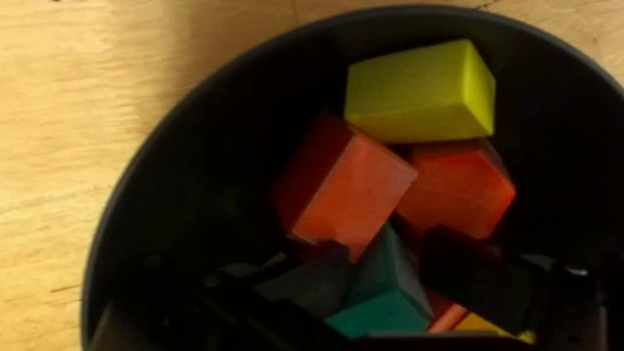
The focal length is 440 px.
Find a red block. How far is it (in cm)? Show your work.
Position in the image: (341, 185)
Edges: (304, 241), (372, 139)
Apparent span = √((372 - 304)² + (241 - 139)²) = 123 px
Actual span ≈ 3.9 cm
Depth = focal length · actual span / apparent span = 440 · 3.9 / 123 = 14.0 cm
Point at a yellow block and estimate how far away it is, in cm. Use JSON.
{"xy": [418, 90], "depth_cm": 11.9}
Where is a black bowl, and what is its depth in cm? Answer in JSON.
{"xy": [596, 205], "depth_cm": 13.5}
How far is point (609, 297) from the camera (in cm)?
11.1
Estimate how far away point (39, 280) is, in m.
0.17
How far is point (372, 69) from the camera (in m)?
0.13
